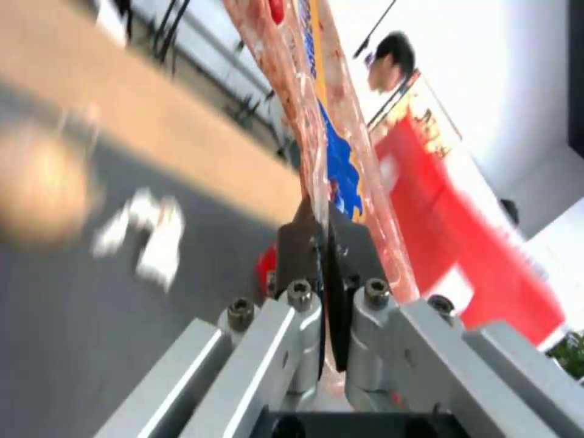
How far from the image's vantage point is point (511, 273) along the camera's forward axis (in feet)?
0.771

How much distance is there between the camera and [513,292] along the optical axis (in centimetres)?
23.4

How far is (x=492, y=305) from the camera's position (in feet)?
0.802

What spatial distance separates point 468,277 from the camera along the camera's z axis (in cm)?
25.1

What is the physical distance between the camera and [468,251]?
250 mm

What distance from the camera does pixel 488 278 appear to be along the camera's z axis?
0.798 ft

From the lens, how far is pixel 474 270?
0.249m
